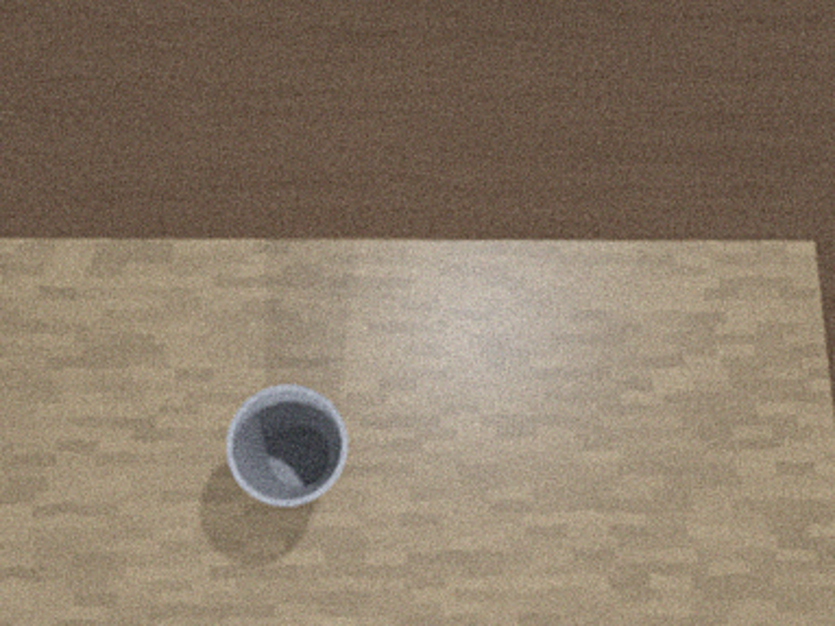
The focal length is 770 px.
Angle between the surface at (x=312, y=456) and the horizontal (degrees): 0
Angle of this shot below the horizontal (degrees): 75
